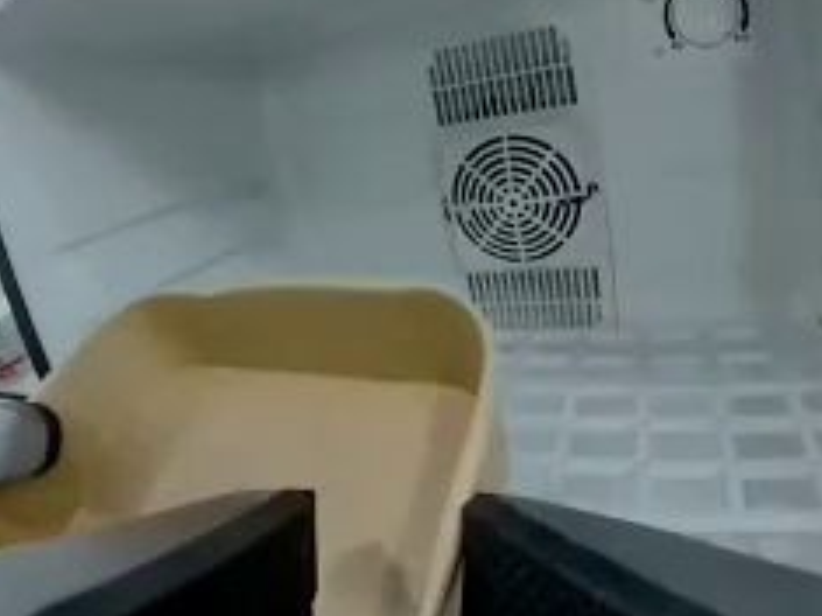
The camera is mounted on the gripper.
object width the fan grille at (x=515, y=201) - 81 mm
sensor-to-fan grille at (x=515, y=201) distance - 316 mm
